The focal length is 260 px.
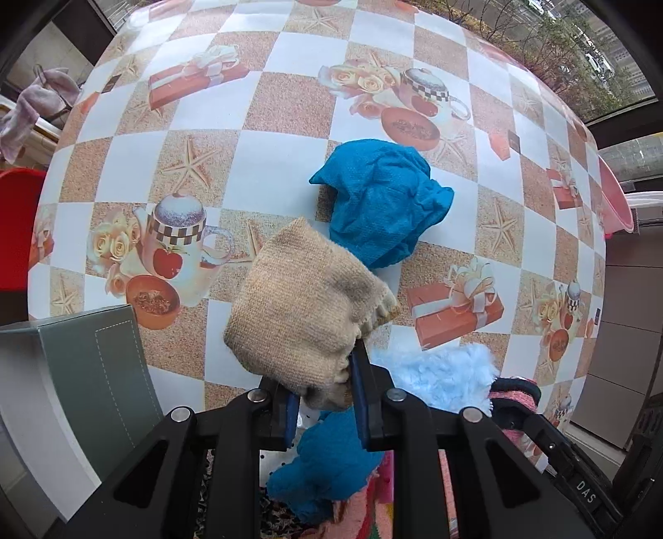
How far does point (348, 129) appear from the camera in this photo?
0.16 m

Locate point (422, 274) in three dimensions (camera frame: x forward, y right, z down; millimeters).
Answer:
(177, 71, -7)

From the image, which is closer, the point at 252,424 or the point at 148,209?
the point at 252,424

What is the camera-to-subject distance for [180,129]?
14.9cm

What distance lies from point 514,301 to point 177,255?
0.29 meters

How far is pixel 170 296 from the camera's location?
6.24 inches

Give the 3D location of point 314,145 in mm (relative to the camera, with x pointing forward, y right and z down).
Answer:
(163, -8, -98)

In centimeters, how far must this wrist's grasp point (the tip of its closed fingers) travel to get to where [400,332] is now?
7.3

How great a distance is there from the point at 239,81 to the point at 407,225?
0.18 metres

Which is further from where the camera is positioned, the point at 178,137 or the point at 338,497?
the point at 178,137

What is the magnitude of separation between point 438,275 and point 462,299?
3.1cm

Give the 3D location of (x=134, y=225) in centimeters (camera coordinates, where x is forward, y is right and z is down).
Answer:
(15.1, -14.5, -4.4)

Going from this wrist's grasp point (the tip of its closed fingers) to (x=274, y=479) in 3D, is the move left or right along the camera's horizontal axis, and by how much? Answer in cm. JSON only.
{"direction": "left", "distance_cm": 2.8}

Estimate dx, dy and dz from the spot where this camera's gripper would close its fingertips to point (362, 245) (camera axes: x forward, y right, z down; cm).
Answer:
(0.2, 2.0, -5.5)

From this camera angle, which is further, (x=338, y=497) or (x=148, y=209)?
(x=148, y=209)

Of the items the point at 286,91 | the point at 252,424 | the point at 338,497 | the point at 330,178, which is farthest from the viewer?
the point at 286,91

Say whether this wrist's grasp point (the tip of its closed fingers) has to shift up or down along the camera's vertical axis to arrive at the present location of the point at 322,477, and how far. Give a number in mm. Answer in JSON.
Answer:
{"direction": "down", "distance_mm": 57}

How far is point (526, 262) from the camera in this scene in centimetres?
18.9

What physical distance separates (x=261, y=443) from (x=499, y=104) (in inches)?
13.43

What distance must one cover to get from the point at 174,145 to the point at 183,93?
0.05 m

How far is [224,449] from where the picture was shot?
5.4cm

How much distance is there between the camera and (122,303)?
154 mm

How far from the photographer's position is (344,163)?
0.13 m

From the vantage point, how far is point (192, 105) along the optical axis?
14.8 centimetres

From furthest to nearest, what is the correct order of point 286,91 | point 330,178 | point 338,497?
1. point 286,91
2. point 330,178
3. point 338,497

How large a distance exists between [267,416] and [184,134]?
0.650 feet

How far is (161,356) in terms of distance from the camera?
0.16 m
